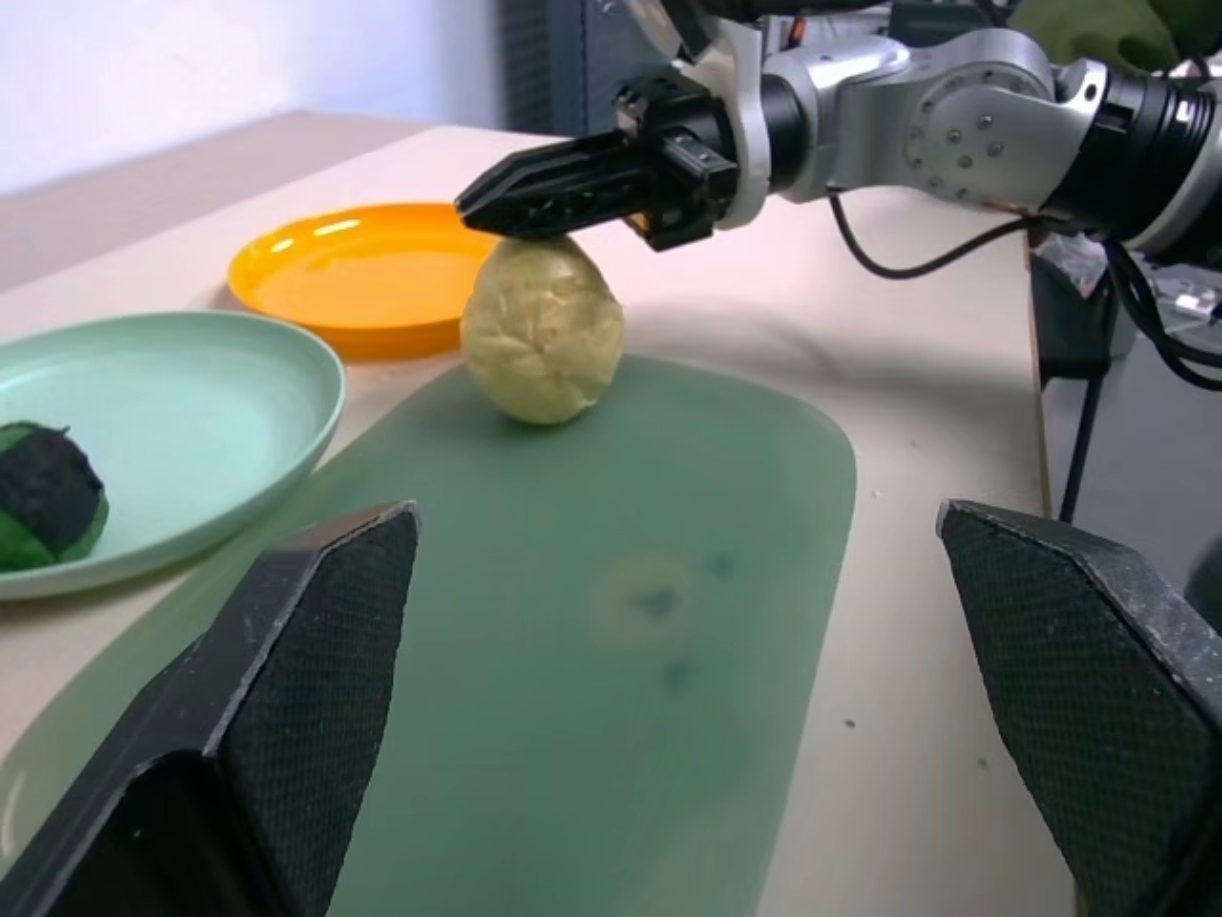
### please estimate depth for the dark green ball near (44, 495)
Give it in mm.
246 millimetres

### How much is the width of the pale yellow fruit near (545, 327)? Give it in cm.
7.0 centimetres

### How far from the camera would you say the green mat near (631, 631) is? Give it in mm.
249 millimetres

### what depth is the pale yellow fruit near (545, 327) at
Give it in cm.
31.2 centimetres

